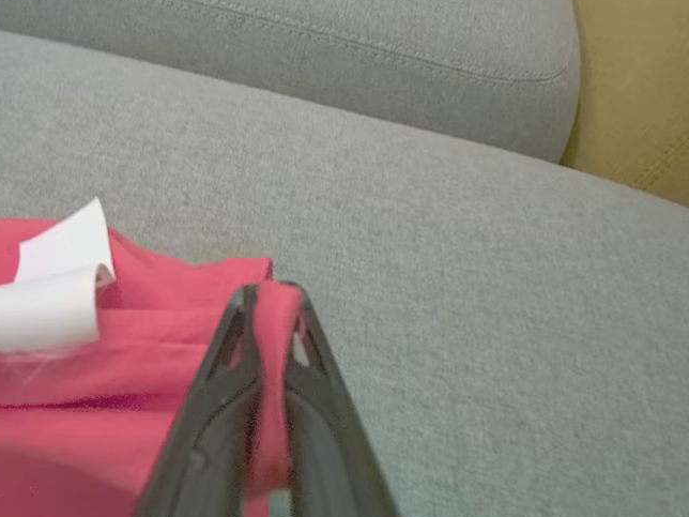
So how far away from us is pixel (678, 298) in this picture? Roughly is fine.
10 inches
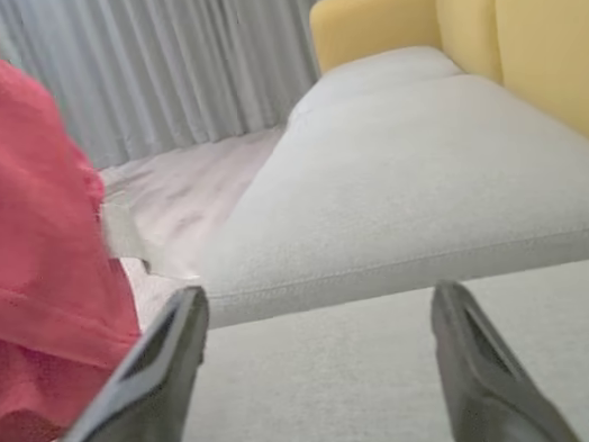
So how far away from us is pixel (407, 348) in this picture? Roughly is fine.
13 inches
